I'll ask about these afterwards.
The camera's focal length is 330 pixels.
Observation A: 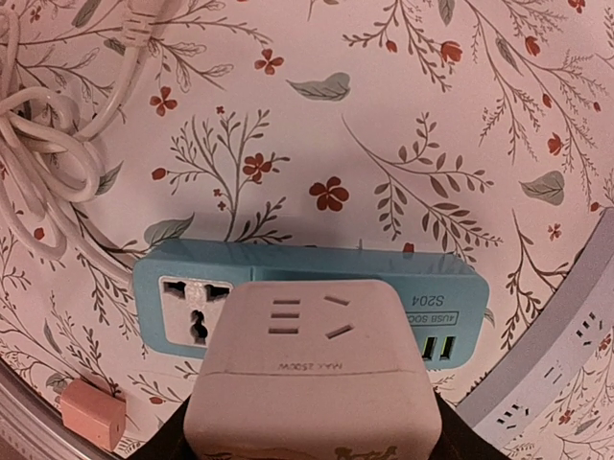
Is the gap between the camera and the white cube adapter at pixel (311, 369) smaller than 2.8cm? nope
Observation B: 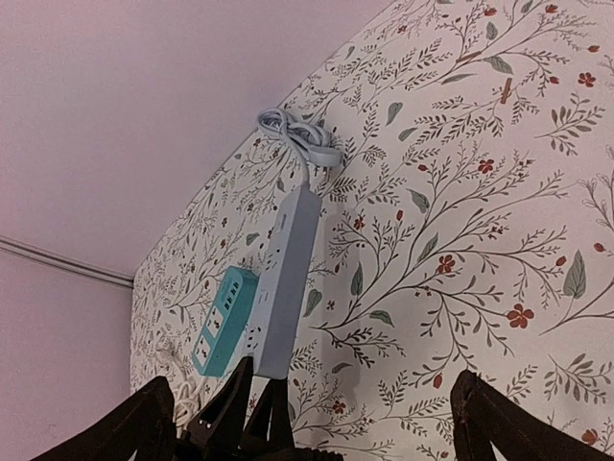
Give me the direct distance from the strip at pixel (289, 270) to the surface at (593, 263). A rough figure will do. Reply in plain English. The segment joining the strip at pixel (289, 270) and the surface at (593, 263) has a length of 23cm.
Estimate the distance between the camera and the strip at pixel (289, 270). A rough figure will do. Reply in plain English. The image puts the strip at pixel (289, 270) at a depth of 26cm.
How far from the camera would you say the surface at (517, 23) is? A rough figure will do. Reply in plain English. The depth of the surface at (517, 23) is 25cm.
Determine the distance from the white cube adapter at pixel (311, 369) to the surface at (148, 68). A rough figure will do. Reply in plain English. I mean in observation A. The estimated distance from the surface at (148, 68) to the white cube adapter at pixel (311, 369) is 15cm.
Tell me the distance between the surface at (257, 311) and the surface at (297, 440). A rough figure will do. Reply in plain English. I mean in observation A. A string stretched from the surface at (257, 311) to the surface at (297, 440) would measure 4cm.
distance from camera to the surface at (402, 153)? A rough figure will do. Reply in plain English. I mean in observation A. The estimated depth of the surface at (402, 153) from the camera is 15cm.
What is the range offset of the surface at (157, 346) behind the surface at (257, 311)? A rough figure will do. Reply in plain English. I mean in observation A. Seen from the camera, the surface at (157, 346) lies further off than the surface at (257, 311) by about 5cm.
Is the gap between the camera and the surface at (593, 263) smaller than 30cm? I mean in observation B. yep
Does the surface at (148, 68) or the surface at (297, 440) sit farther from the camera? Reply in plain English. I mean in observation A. Of the surface at (148, 68) and the surface at (297, 440), the more distant from the viewpoint is the surface at (148, 68).
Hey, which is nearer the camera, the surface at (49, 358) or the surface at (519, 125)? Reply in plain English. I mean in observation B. When the surface at (49, 358) and the surface at (519, 125) are compared by distance to the camera, the closer is the surface at (519, 125).
